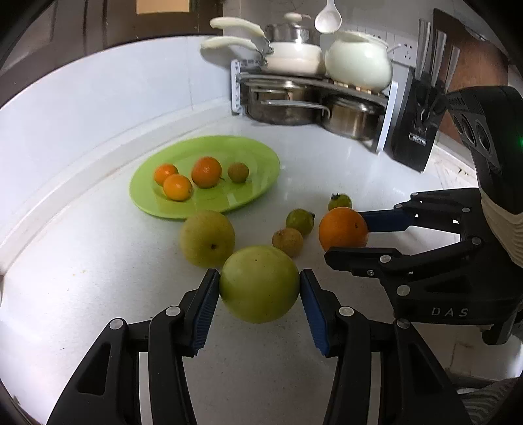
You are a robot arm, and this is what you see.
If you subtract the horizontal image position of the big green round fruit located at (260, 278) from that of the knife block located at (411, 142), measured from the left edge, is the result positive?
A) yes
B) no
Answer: A
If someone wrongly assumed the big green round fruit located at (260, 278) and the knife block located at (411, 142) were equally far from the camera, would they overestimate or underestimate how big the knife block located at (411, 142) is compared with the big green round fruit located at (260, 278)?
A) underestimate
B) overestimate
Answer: A
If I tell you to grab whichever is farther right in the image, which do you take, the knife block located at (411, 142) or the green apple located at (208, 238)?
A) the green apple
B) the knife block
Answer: B
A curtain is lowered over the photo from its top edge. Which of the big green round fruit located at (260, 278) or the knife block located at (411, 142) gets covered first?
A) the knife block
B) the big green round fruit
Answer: A
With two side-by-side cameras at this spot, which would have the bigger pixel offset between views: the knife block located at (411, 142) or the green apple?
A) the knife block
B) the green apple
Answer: B
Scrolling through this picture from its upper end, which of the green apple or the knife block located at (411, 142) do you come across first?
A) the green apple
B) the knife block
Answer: B
